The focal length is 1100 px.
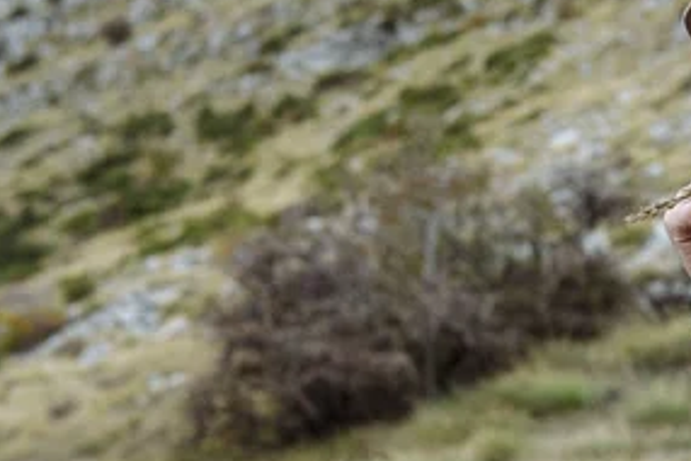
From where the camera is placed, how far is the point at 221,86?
29904mm

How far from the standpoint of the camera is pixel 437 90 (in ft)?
74.3

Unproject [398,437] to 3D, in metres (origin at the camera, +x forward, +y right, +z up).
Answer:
(7.21, 0.35, -1.36)

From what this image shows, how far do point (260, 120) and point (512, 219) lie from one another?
17936 millimetres

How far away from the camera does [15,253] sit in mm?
23177

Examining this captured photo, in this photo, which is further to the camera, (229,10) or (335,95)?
(229,10)

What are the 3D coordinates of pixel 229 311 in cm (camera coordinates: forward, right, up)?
(859, -88, -63)

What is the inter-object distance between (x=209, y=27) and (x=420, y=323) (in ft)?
86.4

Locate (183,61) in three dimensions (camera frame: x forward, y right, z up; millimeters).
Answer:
(32644, -4557, 4775)

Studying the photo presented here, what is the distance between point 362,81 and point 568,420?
67.1 feet

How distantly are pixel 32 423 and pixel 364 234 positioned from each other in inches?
171

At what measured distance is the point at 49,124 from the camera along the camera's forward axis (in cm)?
3212

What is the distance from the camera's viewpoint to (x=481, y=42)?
81.6ft

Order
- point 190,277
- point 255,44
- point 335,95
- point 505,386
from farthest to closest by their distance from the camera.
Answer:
point 255,44
point 335,95
point 190,277
point 505,386

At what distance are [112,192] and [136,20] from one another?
1286 cm

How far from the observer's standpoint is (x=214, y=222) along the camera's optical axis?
1925cm

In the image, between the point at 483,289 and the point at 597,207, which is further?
the point at 597,207

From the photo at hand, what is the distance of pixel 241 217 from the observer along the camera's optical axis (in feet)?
62.1

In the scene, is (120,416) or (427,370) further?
(120,416)

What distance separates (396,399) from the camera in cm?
800

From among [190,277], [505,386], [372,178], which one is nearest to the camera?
[505,386]

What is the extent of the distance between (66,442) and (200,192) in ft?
44.7

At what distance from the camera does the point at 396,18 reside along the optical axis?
28174mm
